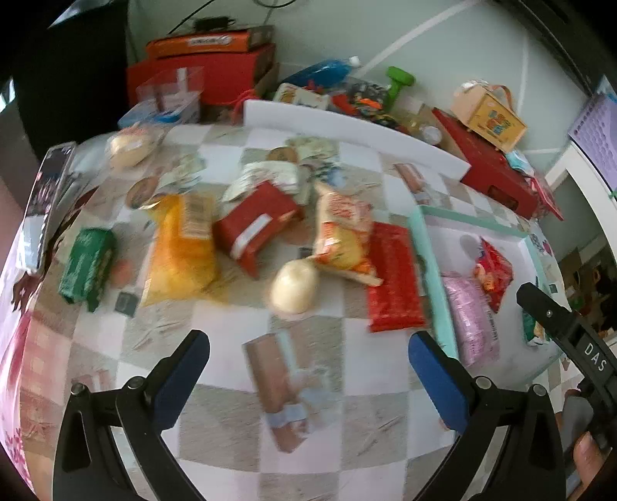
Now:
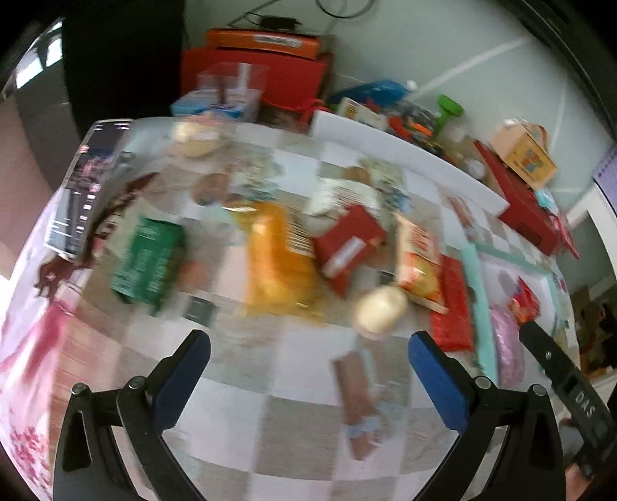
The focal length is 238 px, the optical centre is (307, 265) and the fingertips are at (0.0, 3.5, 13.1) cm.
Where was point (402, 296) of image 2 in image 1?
[311, 270]
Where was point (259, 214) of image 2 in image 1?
[163, 207]
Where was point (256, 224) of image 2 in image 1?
[166, 217]
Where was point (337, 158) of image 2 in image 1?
[264, 143]
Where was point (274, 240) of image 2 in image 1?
[173, 229]
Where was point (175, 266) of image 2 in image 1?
[107, 266]
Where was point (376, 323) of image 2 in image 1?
[285, 300]
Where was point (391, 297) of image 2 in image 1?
[295, 271]
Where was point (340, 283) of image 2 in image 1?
[249, 263]
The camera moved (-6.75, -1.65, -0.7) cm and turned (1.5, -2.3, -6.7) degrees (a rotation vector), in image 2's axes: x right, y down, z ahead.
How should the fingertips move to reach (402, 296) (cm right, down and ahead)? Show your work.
In image 1: (311, 270)
Lens distortion: too large to triangulate
Estimated depth ≈ 17.7 cm
Right of the camera ≈ 7.6 cm
Down from the camera ≈ 2.5 cm
From the fingertips = (right, down, depth) - fingertips = (7.6, 2.5, 17.7) - (0.0, 3.5, 13.1) = (7.6, -1.0, 4.6) cm
Between the fingers? no
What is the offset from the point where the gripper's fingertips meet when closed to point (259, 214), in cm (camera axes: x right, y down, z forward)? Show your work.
In image 1: (163, 207)
Lens distortion: too large to triangulate
Estimated depth ≈ 17.0 cm
Right of the camera = (x - centre x) * depth / focal length = (259 - 307) * 17.0 / 238 = -3.4 cm
Down from the camera = (y - centre y) * depth / focal length = (214 - 265) * 17.0 / 238 = -3.6 cm
From the fingertips = (right, down, depth) - fingertips = (-3.4, -3.6, 17.0) - (0.0, 3.5, 13.1) = (-3.4, -7.1, 3.9) cm
Between the fingers? no
